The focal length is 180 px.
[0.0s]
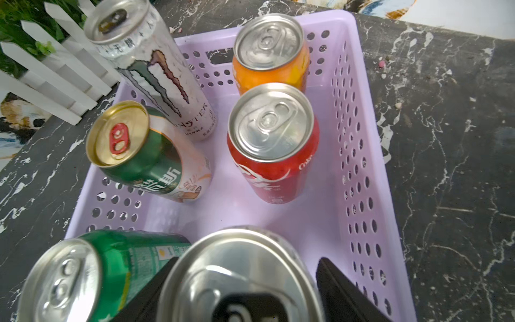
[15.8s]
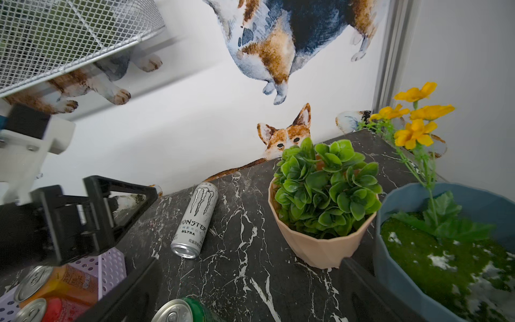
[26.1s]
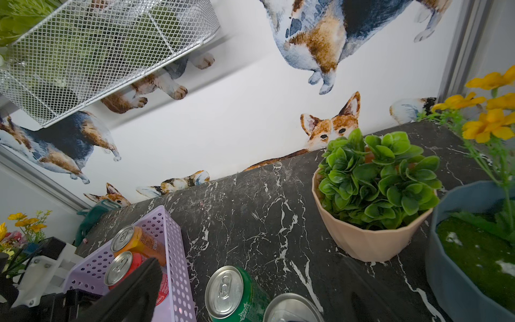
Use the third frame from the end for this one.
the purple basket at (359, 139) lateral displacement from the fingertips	9.1cm to the right
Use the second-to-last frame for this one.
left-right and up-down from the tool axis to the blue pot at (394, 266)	13.3cm to the right, 6.7cm down
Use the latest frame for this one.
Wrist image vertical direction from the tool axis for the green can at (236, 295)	Down
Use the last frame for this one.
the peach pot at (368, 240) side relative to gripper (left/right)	Right
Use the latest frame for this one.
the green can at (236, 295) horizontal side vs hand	Left
